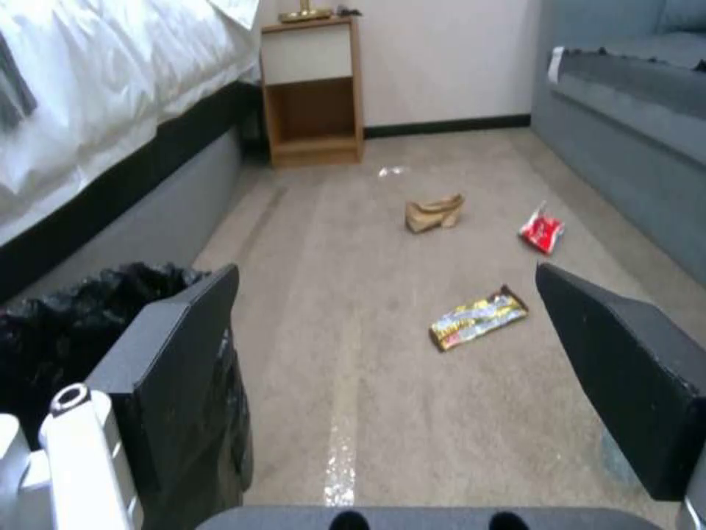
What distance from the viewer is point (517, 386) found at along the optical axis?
611 mm

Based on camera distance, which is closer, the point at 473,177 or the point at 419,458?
the point at 419,458

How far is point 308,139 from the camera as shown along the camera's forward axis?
5.545 ft

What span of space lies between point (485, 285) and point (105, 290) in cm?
72.8

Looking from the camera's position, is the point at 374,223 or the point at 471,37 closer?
the point at 374,223

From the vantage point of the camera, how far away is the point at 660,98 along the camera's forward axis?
837 mm

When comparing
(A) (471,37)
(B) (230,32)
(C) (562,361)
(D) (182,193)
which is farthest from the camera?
(A) (471,37)

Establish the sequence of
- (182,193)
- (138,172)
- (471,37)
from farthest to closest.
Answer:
(471,37) → (182,193) → (138,172)

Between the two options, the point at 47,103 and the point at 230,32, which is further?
the point at 230,32

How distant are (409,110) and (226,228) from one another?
3.500ft

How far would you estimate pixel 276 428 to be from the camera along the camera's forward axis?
1.934ft

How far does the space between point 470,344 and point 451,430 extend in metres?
0.176

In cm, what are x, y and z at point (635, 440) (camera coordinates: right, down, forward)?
(6.9, 3.2, 8.9)

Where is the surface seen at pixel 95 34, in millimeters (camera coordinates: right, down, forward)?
(-494, -333, 676)

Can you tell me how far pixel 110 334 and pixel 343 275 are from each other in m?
0.576

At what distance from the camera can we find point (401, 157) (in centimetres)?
161.1

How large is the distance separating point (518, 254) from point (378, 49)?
115.6cm

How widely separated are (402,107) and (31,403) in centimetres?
170.9

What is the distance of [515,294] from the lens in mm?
803

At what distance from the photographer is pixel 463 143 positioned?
168.4 cm

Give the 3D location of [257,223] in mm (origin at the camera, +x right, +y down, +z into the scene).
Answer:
(-333, -115, 1210)

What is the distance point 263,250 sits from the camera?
3.477 ft

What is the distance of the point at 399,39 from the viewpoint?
1713mm
